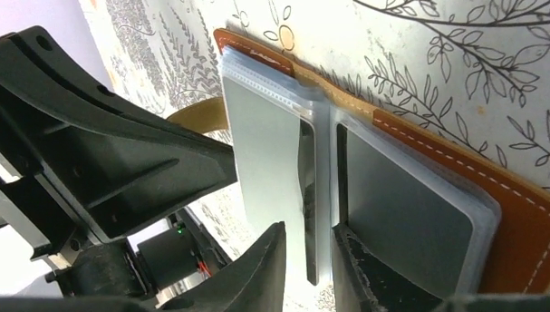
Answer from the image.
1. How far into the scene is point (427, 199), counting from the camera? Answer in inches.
~3.8 inches.
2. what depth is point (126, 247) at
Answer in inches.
~17.8 inches.
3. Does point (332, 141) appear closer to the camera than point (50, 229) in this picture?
Yes.
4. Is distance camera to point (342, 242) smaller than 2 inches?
No.
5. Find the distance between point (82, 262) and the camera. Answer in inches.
~16.5 inches.
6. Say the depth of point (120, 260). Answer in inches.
~17.1 inches.
